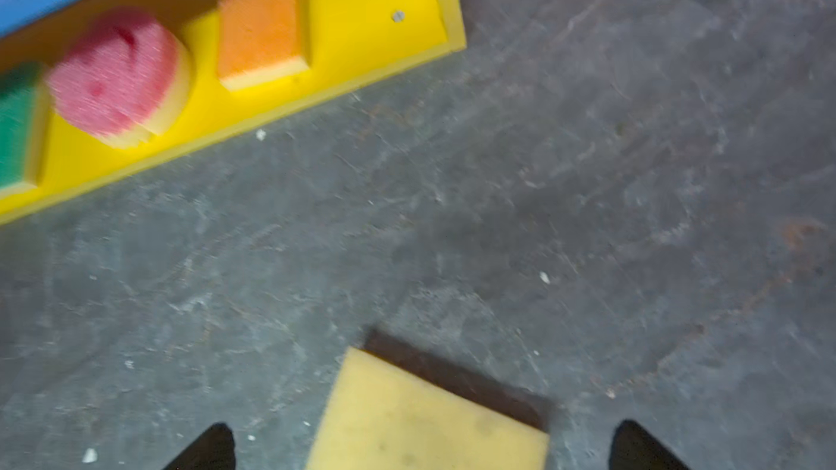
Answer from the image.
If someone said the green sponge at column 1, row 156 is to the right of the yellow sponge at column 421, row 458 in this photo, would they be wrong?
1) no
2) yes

2

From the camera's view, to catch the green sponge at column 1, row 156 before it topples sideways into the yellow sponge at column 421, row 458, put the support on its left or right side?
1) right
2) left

1

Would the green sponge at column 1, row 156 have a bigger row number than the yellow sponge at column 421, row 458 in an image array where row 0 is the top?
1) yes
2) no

2

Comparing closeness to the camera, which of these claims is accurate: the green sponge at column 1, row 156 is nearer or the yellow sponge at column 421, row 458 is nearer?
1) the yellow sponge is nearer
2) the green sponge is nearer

1

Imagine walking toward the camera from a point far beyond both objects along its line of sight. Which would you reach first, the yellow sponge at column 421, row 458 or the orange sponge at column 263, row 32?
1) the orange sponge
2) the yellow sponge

1

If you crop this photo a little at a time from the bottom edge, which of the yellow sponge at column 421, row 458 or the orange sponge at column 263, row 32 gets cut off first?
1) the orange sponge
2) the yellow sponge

2

